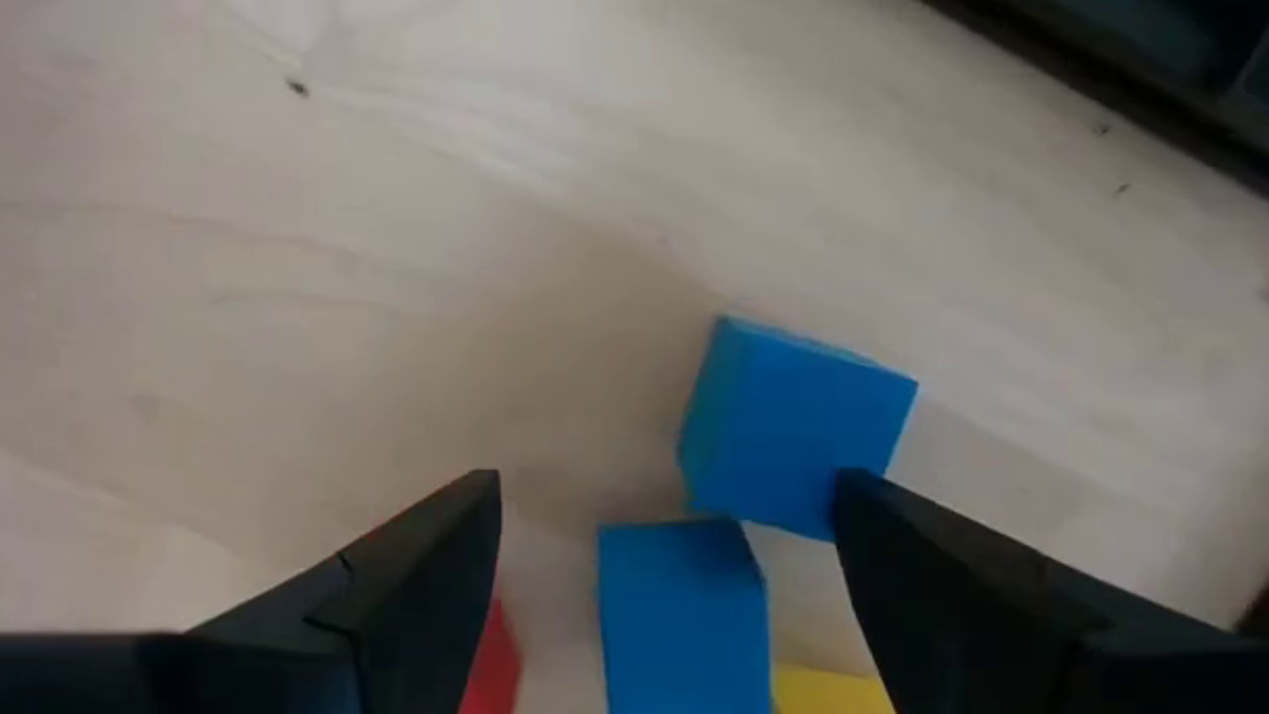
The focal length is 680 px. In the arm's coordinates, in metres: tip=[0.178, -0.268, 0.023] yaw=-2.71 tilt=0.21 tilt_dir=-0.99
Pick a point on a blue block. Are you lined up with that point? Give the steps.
Blue block: at (681, 596)
Where the gripper would land: (659, 448)
Gap right in the picture ≈ 0.002 m
Gap up in the picture ≈ -0.019 m
Picture right, in the arm's axes = (cos(yaw), sin(yaw)) = (cos(-2.71), sin(-2.71)) = (-0.908, -0.418)
Picture up, in the arm's axes = (-sin(yaw), cos(yaw)) = (0.418, -0.908)
Move = gap right * picture right + gap up * picture up = 0.002 * (-0.908, -0.418) + (-0.019) * (0.418, -0.908) = (-0.010, 0.016) m
Goal = tip + move = (0.178, -0.268) + (-0.010, 0.016) = (0.168, -0.252) m
Distance to move = sqrt((-0.010)^2 + 0.016^2) = 0.019 m
Lined up (within 0.02 m)? 0.019 < 0.02, so yes
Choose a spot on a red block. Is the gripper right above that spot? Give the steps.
Red block: at (501, 660)
Where the gripper would land: (659, 448)
Gap right in the picture ≈ -0.031 m
Gap up in the picture ≈ -0.042 m
Picture right, in the arm's axes = (cos(yaw), sin(yaw)) = (cos(-2.71), sin(-2.71)) = (-0.908, -0.418)
Picture up, in the arm's axes = (-sin(yaw), cos(yaw)) = (0.418, -0.908)
Move = gap right * picture right + gap up * picture up = -0.031 * (-0.908, -0.418) + (-0.042) * (0.418, -0.908) = (0.011, 0.051) m
Goal = tip + move = (0.178, -0.268) + (0.011, 0.051) = (0.189, -0.217) m
Distance to move = sqrt(0.011^2 + 0.051^2) = 0.052 m
Lined up (within 0.02 m)? 0.052 >= 0.02, so no
